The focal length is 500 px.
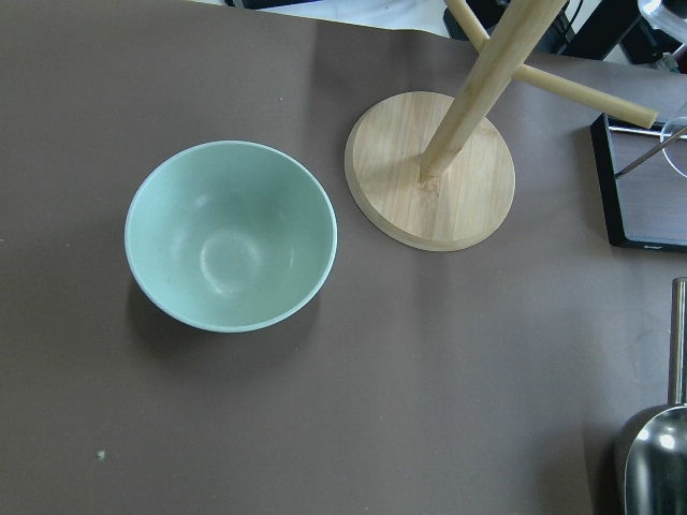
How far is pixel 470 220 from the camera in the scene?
0.406m

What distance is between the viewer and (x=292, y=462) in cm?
33.1

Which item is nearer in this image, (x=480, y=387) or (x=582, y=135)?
(x=480, y=387)

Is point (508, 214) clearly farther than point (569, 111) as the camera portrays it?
No

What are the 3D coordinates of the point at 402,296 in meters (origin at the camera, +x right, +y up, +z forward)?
(0.044, -0.032, 0.384)

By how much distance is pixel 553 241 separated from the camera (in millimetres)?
425

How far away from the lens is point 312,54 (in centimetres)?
45.1

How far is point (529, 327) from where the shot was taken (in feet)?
1.290

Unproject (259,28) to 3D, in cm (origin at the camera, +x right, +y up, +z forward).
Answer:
(-7.8, 20.7, 45.1)

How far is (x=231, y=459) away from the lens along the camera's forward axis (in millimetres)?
326

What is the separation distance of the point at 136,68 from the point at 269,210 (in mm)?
178

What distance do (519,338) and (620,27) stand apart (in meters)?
0.334

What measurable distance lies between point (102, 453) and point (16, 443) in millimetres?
52

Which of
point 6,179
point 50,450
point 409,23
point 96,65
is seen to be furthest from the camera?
point 409,23

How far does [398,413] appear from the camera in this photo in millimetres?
354

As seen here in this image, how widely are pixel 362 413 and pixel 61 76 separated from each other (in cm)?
35.6

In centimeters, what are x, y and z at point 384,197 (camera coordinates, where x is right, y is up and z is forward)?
(3.2, 4.7, 40.0)

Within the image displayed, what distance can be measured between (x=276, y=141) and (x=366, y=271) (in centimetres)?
13.4

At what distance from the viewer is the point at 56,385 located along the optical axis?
32.3 cm

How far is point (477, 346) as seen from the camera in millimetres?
381

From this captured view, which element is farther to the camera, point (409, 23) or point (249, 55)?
point (409, 23)

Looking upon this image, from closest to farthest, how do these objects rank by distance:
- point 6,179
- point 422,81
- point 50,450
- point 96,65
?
point 50,450 < point 6,179 < point 96,65 < point 422,81

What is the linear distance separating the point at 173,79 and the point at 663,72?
0.492 meters
